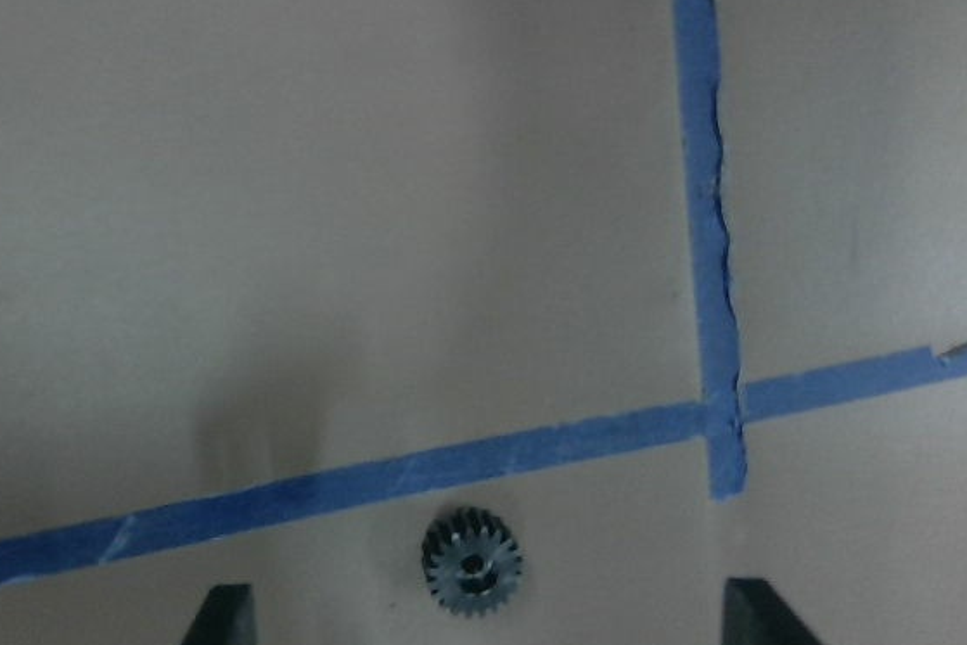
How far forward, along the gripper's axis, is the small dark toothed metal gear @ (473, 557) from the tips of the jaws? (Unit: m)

0.023 metres

